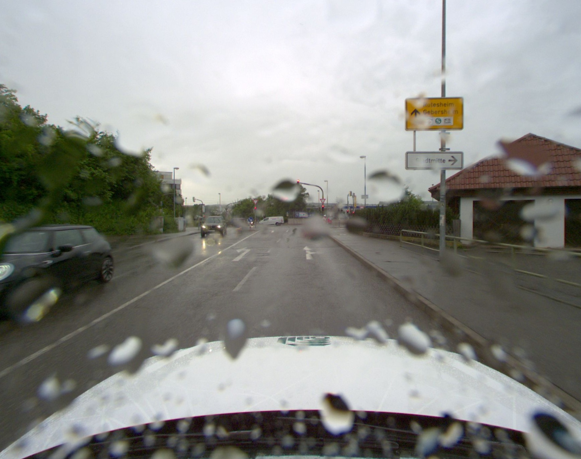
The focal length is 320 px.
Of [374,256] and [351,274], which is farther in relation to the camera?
[374,256]

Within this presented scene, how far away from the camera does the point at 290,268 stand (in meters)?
9.16

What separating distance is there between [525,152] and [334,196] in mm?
27349

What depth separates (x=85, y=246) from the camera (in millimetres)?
6891

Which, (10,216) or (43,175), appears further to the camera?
(43,175)

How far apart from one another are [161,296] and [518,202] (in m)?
15.5

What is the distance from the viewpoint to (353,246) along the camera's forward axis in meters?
13.8

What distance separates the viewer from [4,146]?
10693 mm

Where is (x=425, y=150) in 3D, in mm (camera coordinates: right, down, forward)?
(3875, -2230, 8972)

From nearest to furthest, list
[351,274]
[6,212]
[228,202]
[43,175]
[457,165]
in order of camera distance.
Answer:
[351,274] → [457,165] → [6,212] → [43,175] → [228,202]

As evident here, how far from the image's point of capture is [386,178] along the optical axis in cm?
916

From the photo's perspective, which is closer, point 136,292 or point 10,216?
point 136,292

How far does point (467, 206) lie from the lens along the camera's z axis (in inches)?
600

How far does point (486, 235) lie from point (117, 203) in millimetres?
27367

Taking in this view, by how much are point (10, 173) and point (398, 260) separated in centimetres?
1228

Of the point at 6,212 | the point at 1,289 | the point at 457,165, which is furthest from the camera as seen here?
the point at 6,212

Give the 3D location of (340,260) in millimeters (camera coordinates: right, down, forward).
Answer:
(1660, 994, 10545)

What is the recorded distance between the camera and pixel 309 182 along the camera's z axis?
4496cm

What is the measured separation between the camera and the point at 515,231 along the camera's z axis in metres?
14.6

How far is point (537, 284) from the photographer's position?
21.3ft

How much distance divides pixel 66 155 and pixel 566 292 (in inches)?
706

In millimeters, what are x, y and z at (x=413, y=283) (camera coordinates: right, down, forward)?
(2434, 1050, 6306)

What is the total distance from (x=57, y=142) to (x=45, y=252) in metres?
11.2
